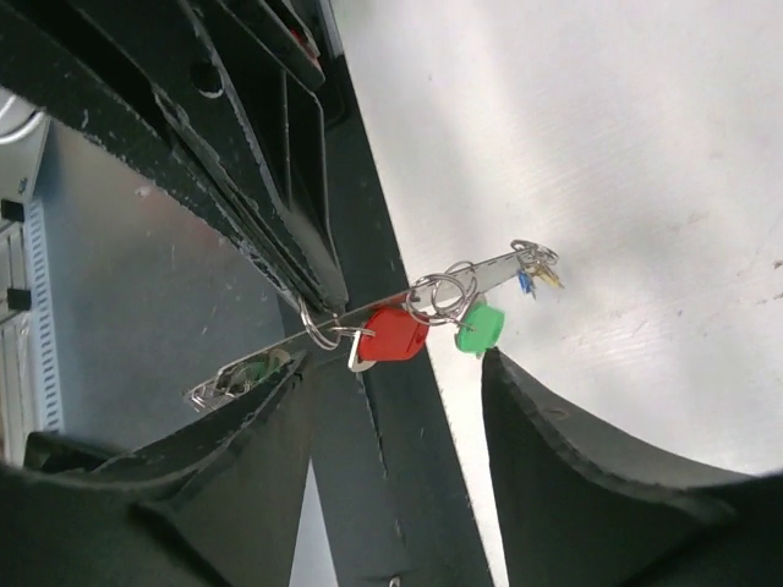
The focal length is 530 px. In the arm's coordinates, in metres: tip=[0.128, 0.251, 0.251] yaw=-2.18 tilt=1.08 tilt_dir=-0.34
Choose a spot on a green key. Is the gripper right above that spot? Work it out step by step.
Green key: pixel (478, 328)
Where the gripper would land: (559, 366)
Error right in the image: about -0.001 m
Error up in the image: about 0.014 m
Image right, in the arm's axes = (cos(yaw), sin(yaw)) = (cos(-2.18), sin(-2.18)) = (-0.572, -0.820)
Image up, in the arm's axes = (-sin(yaw), cos(yaw)) = (0.820, -0.572)
Move = error right * image right + error up * image up = -0.001 * (-0.572, -0.820) + 0.014 * (0.820, -0.572) = (0.012, -0.007) m
New position = tip + move = (0.128, 0.251) + (0.012, -0.007) = (0.140, 0.244) m
Length of the move = sqrt(0.012^2 + (-0.007)^2) = 0.014 m
Lined up (within 0.02 m)? 0.014 < 0.02, so yes
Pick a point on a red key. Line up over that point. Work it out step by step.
Red key: pixel (390, 333)
Where the gripper would land: (559, 366)
Error right in the image: about -0.025 m
Error up in the image: about 0.011 m
Image right, in the arm's axes = (cos(yaw), sin(yaw)) = (cos(-2.18), sin(-2.18)) = (-0.572, -0.820)
Image up, in the arm's axes = (-sin(yaw), cos(yaw)) = (0.820, -0.572)
Move = error right * image right + error up * image up = -0.025 * (-0.572, -0.820) + 0.011 * (0.820, -0.572) = (0.023, 0.014) m
New position = tip + move = (0.128, 0.251) + (0.023, 0.014) = (0.151, 0.265) m
Length of the move = sqrt(0.023^2 + 0.014^2) = 0.027 m
Lined up before moving (within 0.02 m)? 0.027 >= 0.02, so no
